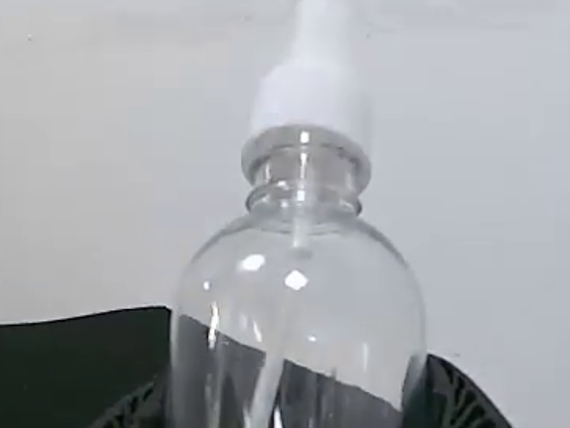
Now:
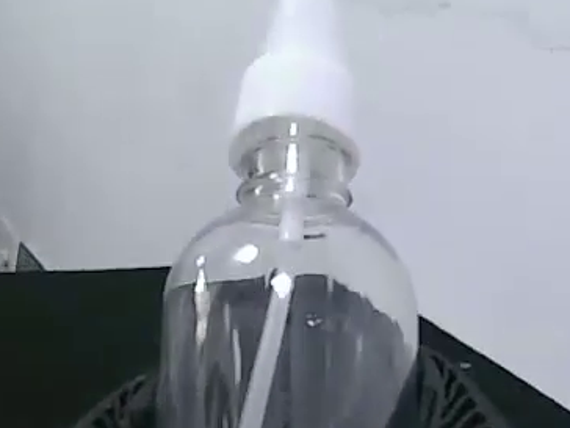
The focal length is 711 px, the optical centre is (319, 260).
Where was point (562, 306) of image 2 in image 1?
[449, 314]
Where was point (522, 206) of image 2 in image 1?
[381, 208]
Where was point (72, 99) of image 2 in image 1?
out of view
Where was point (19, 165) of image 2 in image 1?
out of view
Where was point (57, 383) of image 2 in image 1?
out of view
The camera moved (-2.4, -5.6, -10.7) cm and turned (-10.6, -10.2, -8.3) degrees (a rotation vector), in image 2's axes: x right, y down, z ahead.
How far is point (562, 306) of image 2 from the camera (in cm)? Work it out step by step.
Match in image 1: (449, 314)
Lens distortion: small
Corrected for the turn = (449, 314) rotated by (10.6, 10.2, 8.3) degrees = (586, 210)
Parallax in y = 210 - 306 = -96 px
Pixels from centre = 210 - 260 = -50 px
Depth = (focal length * move down - pixels from centre * move ahead) / parallax = (711 * (-5.6) - (-50) * (-10.7)) / (-96) = (-3981.6 - 535) / (-96) = -4516.6 / (-96) = 47.0 cm
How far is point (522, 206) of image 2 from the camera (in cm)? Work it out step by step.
Match in image 1: (381, 208)
Lens distortion: small
Corrected for the turn = (381, 208) rotated by (10.6, 10.2, 8.3) degrees = (533, 88)
Parallax in y = 88 - 206 = -118 px
Pixels from centre = 88 - 260 = -172 px
Depth = (focal length * move down - pixels from centre * move ahead) / parallax = (711 * (-5.6) - (-172) * (-10.7)) / (-118) = (-3981.6 - 1840.4) / (-118) = -5822 / (-118) = 49.3 cm
